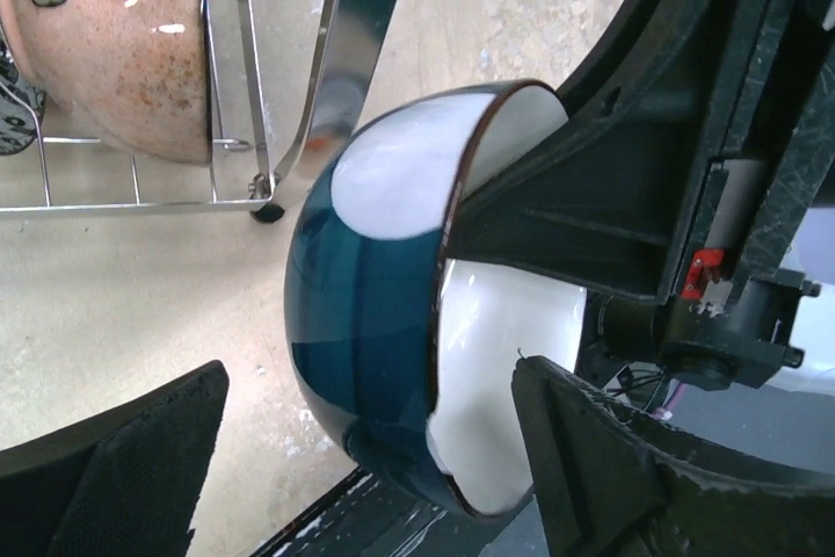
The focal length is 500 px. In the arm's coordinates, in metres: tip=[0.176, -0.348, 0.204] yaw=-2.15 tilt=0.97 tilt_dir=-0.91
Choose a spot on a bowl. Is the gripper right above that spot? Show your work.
Bowl: pixel (113, 52)
Where the gripper would land: (263, 338)
Gap right in the picture ≈ -0.077 m
Gap up in the picture ≈ 0.101 m
Picture right, in the arm's axes = (cos(yaw), sin(yaw)) = (cos(-2.15), sin(-2.15)) = (-0.547, -0.837)
Picture up, in the arm's axes = (-sin(yaw), cos(yaw)) = (0.837, -0.547)
Move = gap right * picture right + gap up * picture up = -0.077 * (-0.547, -0.837) + 0.101 * (0.837, -0.547) = (0.127, 0.009) m
New position = tip + move = (0.176, -0.348) + (0.127, 0.009) = (0.303, -0.339) m
Distance to move = sqrt(0.127^2 + 0.009^2) = 0.127 m
Lined up (within 0.02 m)? 0.127 >= 0.02, so no
